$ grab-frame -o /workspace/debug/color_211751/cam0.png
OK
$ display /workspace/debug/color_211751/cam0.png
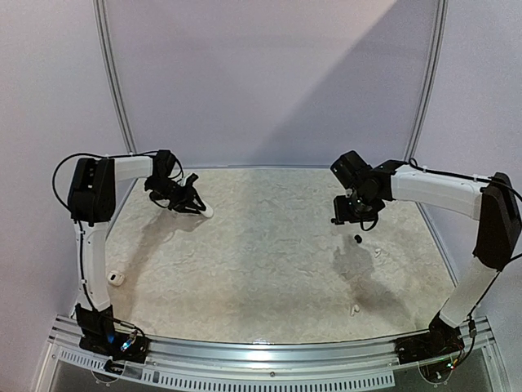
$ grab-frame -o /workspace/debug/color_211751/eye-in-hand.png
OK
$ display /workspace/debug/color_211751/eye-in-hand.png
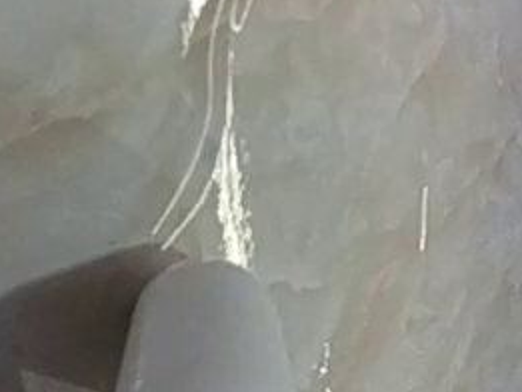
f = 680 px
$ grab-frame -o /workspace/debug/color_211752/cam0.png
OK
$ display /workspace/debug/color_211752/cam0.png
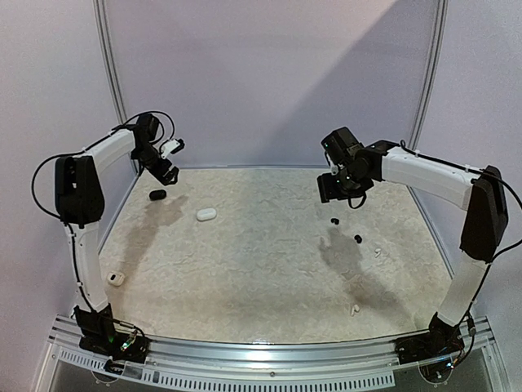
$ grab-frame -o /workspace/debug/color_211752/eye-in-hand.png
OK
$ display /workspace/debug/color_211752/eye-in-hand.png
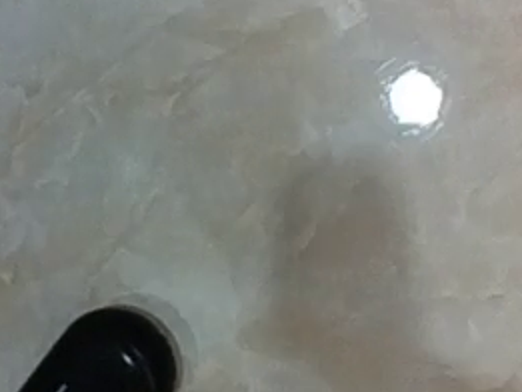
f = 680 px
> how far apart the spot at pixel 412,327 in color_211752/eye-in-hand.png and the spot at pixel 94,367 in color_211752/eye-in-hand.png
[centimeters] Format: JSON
{"value_cm": 10}
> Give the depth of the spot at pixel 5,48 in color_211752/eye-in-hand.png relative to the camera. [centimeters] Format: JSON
{"value_cm": 22}
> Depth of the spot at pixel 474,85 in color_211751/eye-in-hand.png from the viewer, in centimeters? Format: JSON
{"value_cm": 19}
